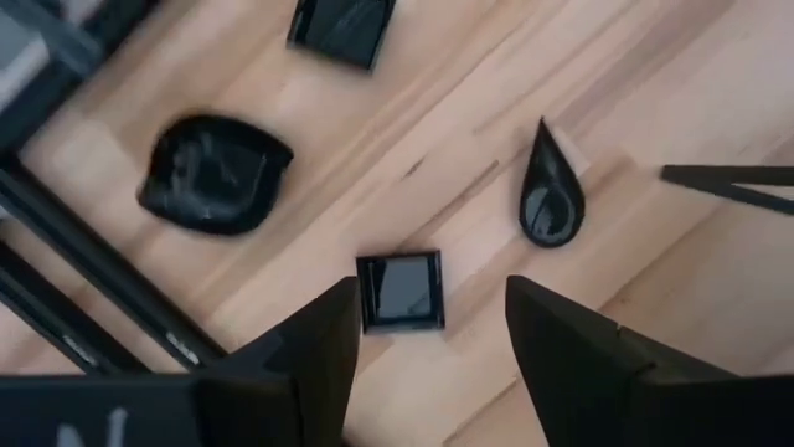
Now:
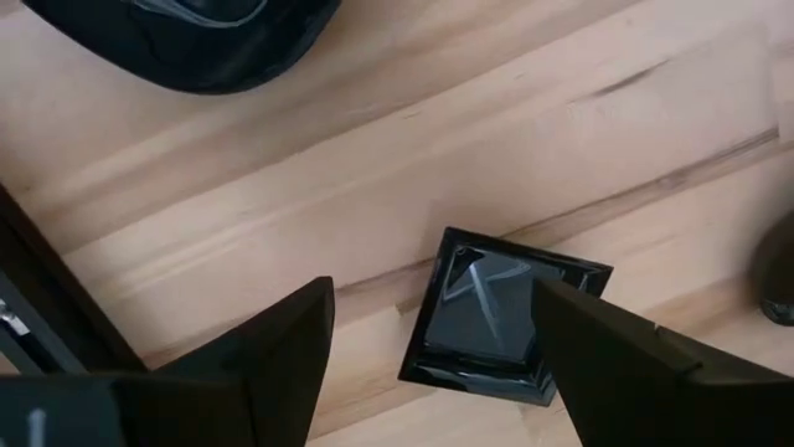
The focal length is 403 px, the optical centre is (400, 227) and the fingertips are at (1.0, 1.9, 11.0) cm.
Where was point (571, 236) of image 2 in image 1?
[425, 240]
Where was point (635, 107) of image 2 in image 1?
[425, 175]
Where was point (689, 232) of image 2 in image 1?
[481, 221]
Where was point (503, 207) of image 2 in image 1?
[387, 238]
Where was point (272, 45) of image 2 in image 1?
[260, 208]
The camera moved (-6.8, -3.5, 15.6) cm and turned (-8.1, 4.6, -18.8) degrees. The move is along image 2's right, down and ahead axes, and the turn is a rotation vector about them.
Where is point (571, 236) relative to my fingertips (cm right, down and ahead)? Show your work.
Match in image 1: (425, 240)
Lens distortion: small
With the camera's turn undone = (425, 240) rotated by (8.1, -4.6, 18.8) degrees = (397, 186)
Shift in x = 397 − 571 = -174 px
Pixels from centre = 397 − 400 = -3 px
Depth = (focal length × move right − pixels from centre × move ahead) / shift = (403 × (-6.8) − (-3) × 15.6) / (-174) = (-2740.4 − (-46.8)) / (-174) = -2693.6 / (-174) = 15.5 cm
Right of the camera = (x − centre x) × depth / focal length = (571 − 400) × 15.5 / 403 = 6.6 cm
Down from the camera = (y − centre y) × depth / focal length = (236 − 227) × 15.5 / 403 = 0.3 cm
Offset = (right, down, depth) − fingertips = (6.6, 0.3, 15.5) − (1.0, 1.9, 11.0) = (5.6, -1.6, 4.5) cm
Would closing now pinch that exact spot? no
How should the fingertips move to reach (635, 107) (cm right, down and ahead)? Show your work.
Match in image 1: (425, 175)
Lens distortion: small
With the camera's turn undone = (425, 175) rotated by (8.1, -4.6, 18.8) degrees = (419, 123)
Shift in x = 419 − 635 = -216 px
Pixels from centre = 419 − 400 = 19 px
Depth = (focal length × move right − pixels from centre × move ahead) / shift = (403 × (-6.8) − 19 × 15.6) / (-216) = (-2740.4 − 296.4) / (-216) = -3036.8 / (-216) = 14.1 cm
Right of the camera = (x − centre x) × depth / focal length = (635 − 400) × 14.1 / 403 = 8.2 cm
Down from the camera = (y − centre y) × depth / focal length = (107 − 227) × 14.1 / 403 = -4.2 cm
Offset = (right, down, depth) − fingertips = (8.2, -4.2, 14.1) − (1.0, 1.9, 11.0) = (7.2, -6.1, 3.1) cm
Would closing now pinch that exact spot? no
